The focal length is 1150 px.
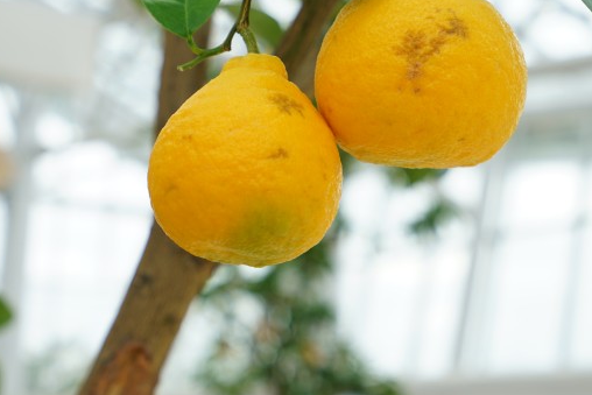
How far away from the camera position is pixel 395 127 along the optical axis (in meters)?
0.52

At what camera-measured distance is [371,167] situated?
296 inches

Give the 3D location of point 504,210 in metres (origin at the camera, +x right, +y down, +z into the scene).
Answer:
(2.47, 0.15, 13.67)

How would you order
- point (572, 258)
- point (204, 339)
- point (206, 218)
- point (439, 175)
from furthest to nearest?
point (204, 339) → point (572, 258) → point (439, 175) → point (206, 218)

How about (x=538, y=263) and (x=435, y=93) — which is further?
(x=538, y=263)

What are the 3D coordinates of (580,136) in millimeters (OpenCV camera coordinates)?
(3340, -710, 13456)

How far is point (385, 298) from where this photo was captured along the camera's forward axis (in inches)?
581

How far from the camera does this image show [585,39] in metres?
12.2

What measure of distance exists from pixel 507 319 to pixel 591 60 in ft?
10.2

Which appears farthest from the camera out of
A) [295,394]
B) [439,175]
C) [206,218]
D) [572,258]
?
[572,258]

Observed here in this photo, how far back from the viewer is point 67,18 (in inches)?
381

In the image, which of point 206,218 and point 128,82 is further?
point 128,82

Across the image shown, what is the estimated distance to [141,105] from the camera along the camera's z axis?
65.9 feet

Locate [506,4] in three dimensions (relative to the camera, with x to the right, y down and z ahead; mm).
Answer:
(2336, -2145, 12668)

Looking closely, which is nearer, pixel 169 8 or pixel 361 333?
pixel 169 8

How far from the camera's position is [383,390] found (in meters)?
6.54

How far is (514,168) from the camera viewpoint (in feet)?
45.6

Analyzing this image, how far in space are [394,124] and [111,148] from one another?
18.8m

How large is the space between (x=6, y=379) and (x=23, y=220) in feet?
7.69

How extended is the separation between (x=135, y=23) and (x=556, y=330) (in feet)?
21.8

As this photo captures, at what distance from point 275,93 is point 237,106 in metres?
0.02

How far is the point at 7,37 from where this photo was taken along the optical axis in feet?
29.9

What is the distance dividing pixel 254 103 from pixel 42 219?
1803cm
